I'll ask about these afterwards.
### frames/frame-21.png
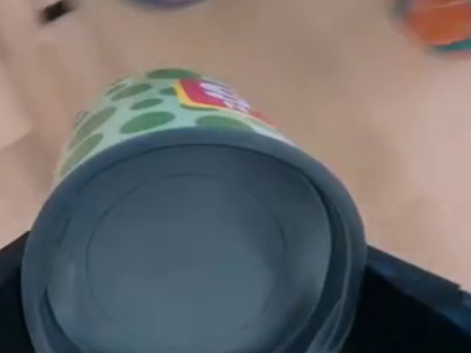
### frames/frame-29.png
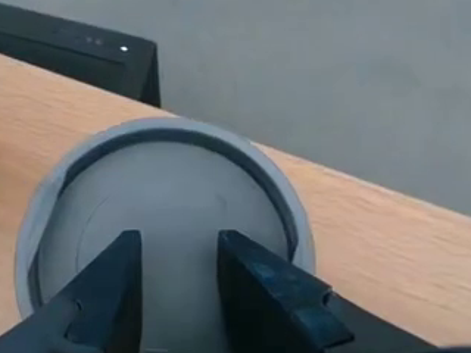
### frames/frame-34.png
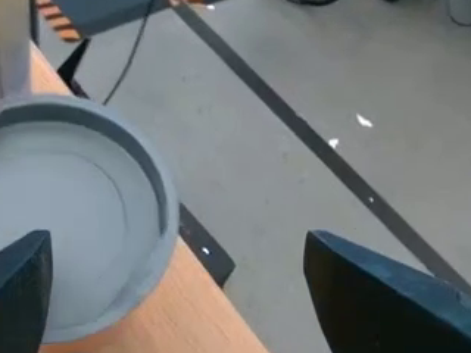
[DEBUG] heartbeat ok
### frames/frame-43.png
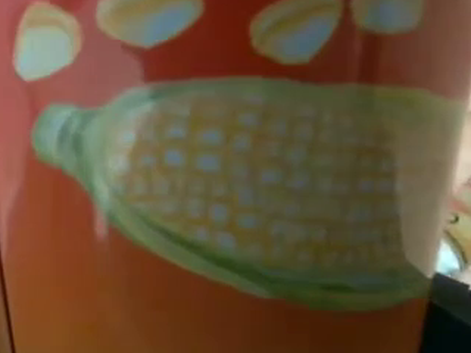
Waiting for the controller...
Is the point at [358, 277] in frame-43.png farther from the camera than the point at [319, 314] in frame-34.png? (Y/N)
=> N
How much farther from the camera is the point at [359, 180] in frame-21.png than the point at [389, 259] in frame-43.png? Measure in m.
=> 0.141 metres
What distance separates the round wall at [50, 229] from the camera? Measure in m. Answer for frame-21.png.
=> About 0.076 metres
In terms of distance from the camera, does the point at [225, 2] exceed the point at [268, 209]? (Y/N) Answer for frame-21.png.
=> Y
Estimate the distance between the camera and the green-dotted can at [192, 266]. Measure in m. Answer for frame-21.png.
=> About 0.091 metres
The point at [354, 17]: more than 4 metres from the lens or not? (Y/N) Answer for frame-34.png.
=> N
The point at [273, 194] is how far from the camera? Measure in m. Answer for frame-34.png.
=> About 1.493 metres
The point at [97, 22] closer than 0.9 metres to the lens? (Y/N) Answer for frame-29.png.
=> N
